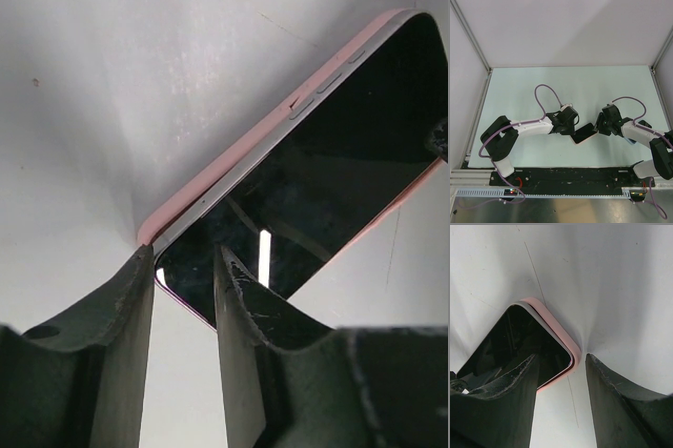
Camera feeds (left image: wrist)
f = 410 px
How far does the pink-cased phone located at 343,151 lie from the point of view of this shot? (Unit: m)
From where the picture was taken, the pink-cased phone located at 343,151 is about 0.168 meters away.

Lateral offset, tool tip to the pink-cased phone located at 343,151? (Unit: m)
I need to move sideways to line up with the pink-cased phone located at 343,151, and the move is 0.065 meters to the right.

